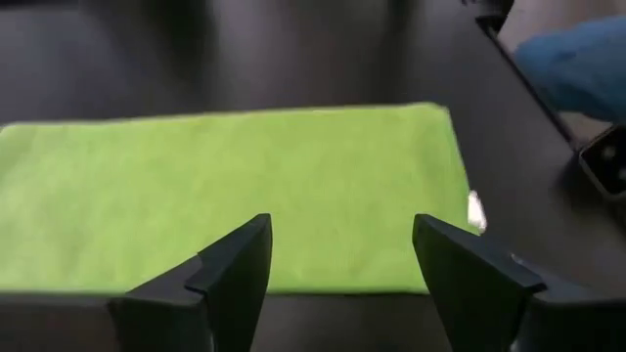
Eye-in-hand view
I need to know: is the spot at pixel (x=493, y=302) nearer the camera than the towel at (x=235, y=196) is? yes
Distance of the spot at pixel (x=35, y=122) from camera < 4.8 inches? no
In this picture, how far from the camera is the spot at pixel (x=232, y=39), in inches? 13.6 inches
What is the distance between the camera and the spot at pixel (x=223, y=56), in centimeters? 33.3 centimeters
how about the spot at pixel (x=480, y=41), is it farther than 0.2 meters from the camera yes
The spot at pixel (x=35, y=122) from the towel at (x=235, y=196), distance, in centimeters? 22.7 centimeters
